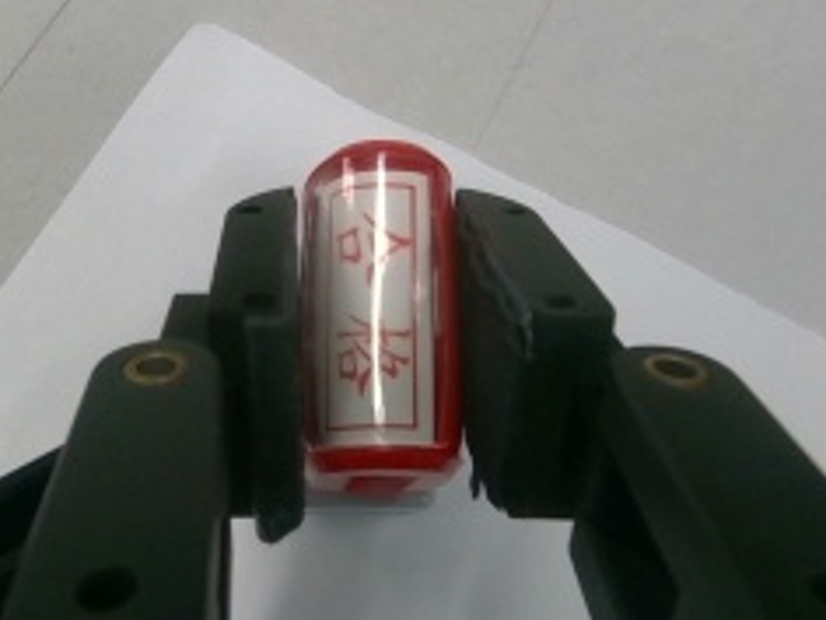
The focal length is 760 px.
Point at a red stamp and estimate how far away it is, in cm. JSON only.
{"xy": [379, 327], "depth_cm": 10.3}
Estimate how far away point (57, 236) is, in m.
0.146
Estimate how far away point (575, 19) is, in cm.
16.5
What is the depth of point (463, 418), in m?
0.104
